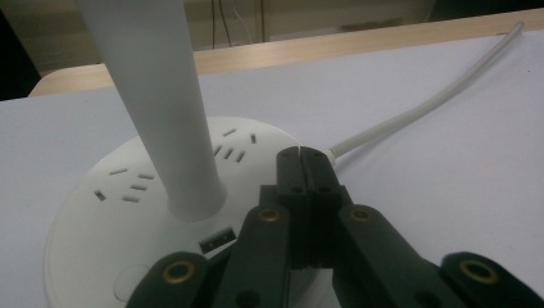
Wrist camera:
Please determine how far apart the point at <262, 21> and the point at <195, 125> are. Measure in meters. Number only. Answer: 1.345
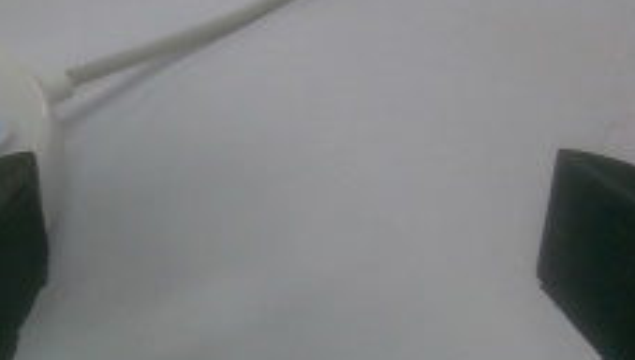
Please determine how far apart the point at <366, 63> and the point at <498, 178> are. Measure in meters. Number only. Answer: 0.077
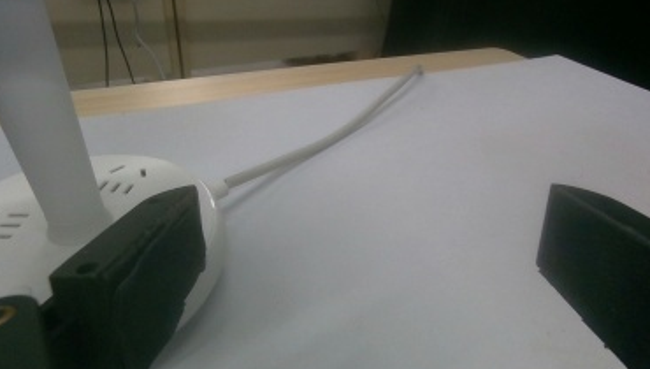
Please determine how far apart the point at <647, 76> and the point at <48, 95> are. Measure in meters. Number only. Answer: 0.939
